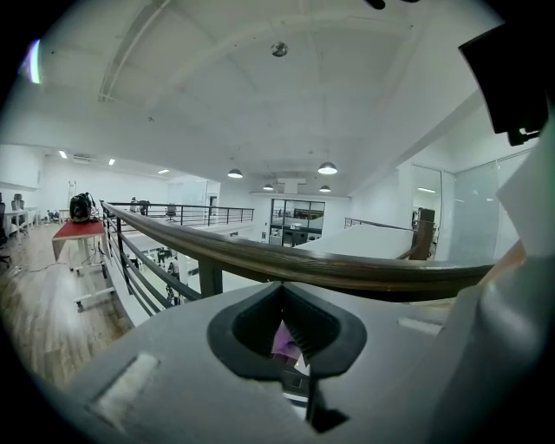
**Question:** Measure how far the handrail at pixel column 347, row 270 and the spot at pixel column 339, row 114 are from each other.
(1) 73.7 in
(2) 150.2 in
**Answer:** 2

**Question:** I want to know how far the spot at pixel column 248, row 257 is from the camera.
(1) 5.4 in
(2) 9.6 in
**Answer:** 2

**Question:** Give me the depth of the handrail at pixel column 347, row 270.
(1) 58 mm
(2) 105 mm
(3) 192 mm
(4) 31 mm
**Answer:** 3

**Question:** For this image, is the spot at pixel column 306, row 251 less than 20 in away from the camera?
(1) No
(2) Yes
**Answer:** 2

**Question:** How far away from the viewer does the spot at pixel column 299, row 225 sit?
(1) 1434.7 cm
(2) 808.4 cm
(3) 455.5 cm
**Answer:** 2

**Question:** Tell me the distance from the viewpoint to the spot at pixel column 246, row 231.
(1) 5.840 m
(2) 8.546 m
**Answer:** 2

